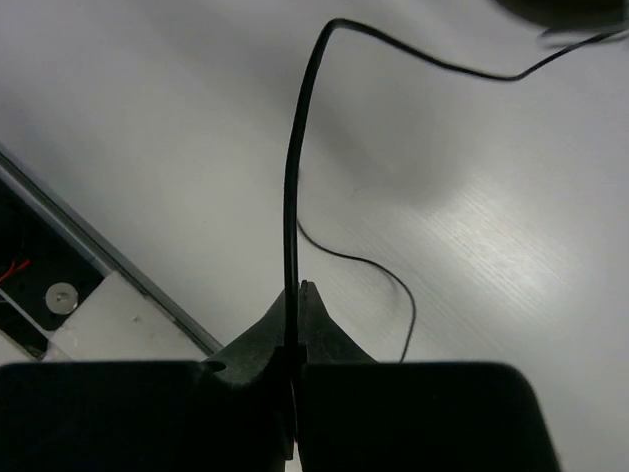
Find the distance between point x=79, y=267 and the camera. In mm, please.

~363 mm

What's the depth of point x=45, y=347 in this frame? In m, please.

~0.37 m

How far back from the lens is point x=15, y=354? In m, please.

~0.37 m

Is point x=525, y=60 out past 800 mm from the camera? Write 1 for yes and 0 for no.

0

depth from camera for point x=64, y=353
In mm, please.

~362 mm

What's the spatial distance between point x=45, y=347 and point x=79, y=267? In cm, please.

~9 cm

